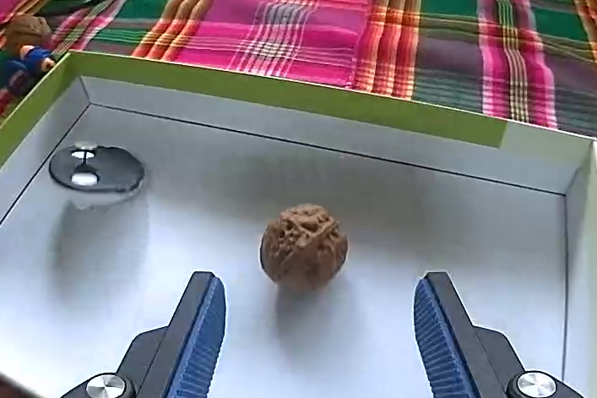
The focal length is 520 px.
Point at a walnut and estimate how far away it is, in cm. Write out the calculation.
Pixel: (304, 245)
Endpoints: (270, 279), (335, 219)
Size in the image = sqrt((335 - 270)**2 + (279 - 219)**2) = 88 px
True size ~ 3.0 cm
Depth = focal length * true size / size in the image = 520 * 3.0 / 88 = 17.7 cm
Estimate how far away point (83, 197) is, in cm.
21.3
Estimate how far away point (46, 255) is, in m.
0.193
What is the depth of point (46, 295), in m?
0.180
